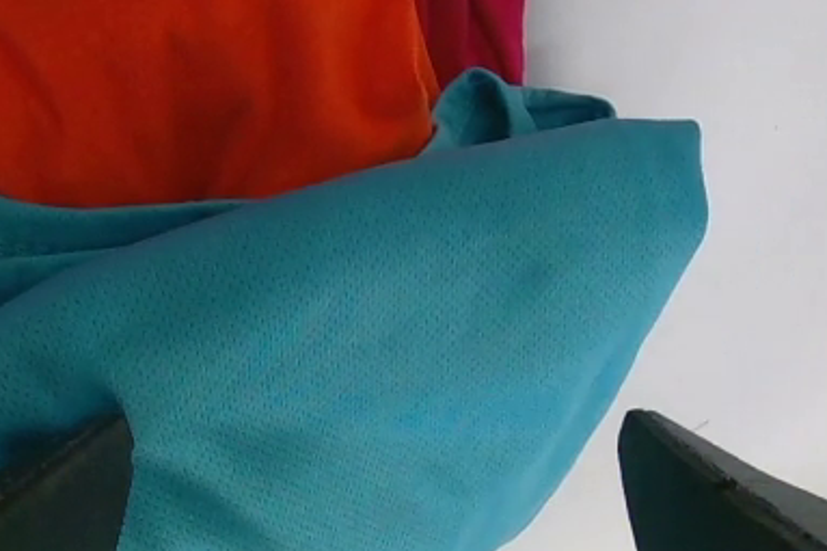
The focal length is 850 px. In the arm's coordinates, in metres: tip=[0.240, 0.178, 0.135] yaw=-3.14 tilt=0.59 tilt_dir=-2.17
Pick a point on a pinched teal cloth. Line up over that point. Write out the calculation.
Pinched teal cloth: pixel (359, 368)
Where the gripper would land: (357, 410)
Gap right in the picture ~ 0.000 m
Gap up in the picture ~ 0.009 m
Picture right, in the arm's axes = (cos(yaw), sin(yaw)) = (cos(-3.14), sin(-3.14)) = (-1.000, -0.002)
Picture up, in the arm's axes = (-sin(yaw), cos(yaw)) = (0.002, -1.000)
Move = gap right * picture right + gap up * picture up = 0.000 * (-1.000, -0.002) + 0.009 * (0.002, -1.000) = (0.000, -0.009) m
New position = tip + move = (0.240, 0.178) + (0.000, -0.009) = (0.240, 0.169) m
Length of the move = sqrt(0.000**2 + (-0.009)**2) = 0.009 m
Lined up already (within 0.02 m)? 0.009 < 0.02, so yes
